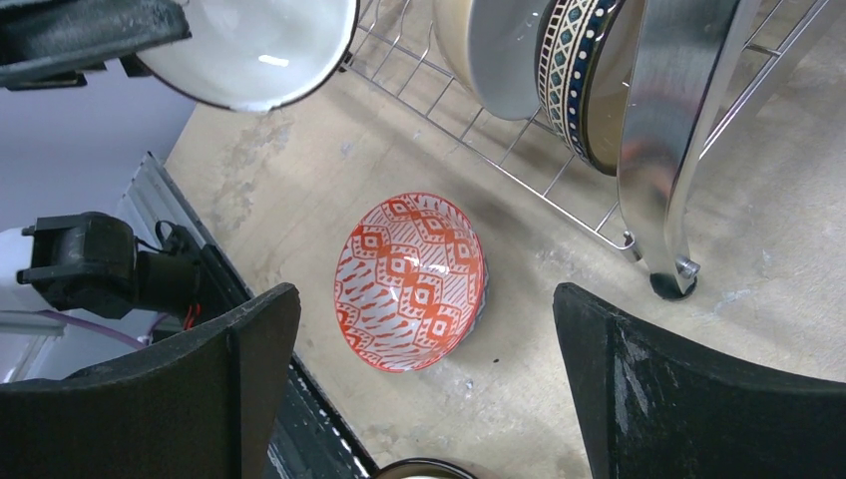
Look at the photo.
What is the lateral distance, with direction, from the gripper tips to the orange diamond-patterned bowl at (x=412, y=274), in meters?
Approximately 0.013 m to the left.

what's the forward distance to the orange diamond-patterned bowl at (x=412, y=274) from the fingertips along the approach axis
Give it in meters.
Something like 0.108 m.

